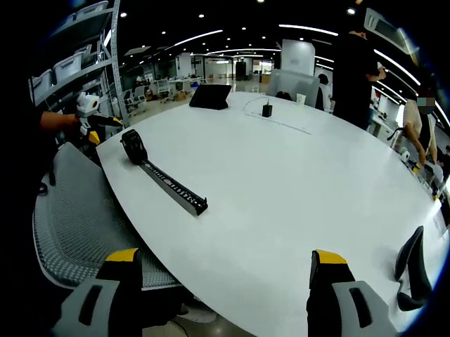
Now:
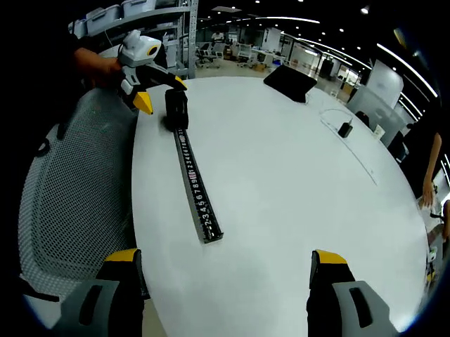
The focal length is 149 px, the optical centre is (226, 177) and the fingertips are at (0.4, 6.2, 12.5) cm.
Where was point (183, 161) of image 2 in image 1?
[157, 178]
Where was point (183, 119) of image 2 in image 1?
[143, 153]
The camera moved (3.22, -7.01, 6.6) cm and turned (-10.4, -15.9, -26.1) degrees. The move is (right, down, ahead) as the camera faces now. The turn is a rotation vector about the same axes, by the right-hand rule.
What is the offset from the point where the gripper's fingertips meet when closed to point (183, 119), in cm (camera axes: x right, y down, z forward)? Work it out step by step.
Same point in image 1: (143, 153)
Lens distortion: too large to triangulate
Estimated depth ≈ 28.5 cm
Right of the camera ≈ -8.9 cm
Down from the camera ≈ -12.1 cm
Offset = (right, down, depth) - fingertips = (-8.9, -12.1, 28.5) - (0.4, 6.2, 12.5) = (-9.3, -18.3, 16.0) cm
Would the fingertips close on that exact spot? no
